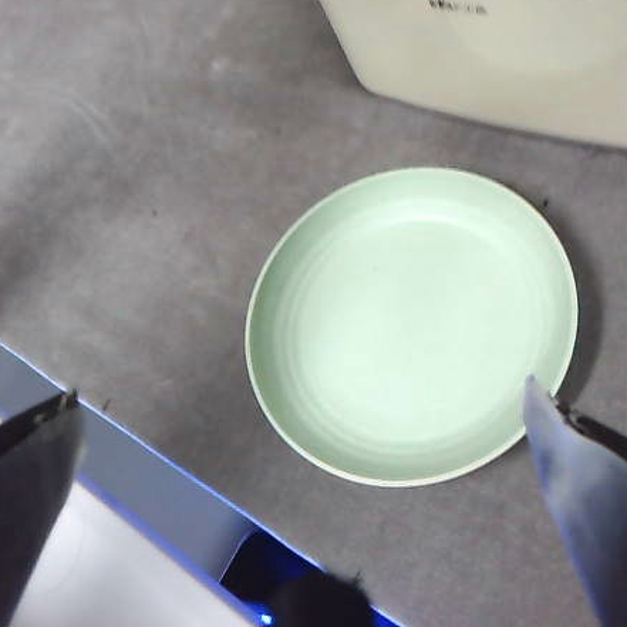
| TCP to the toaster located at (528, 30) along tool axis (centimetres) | 23 |
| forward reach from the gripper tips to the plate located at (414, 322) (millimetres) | 244 |
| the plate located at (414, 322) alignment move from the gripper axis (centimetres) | 6 to the right, then 9 down |
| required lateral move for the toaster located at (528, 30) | right |
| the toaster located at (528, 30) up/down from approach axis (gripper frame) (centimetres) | 7 up |
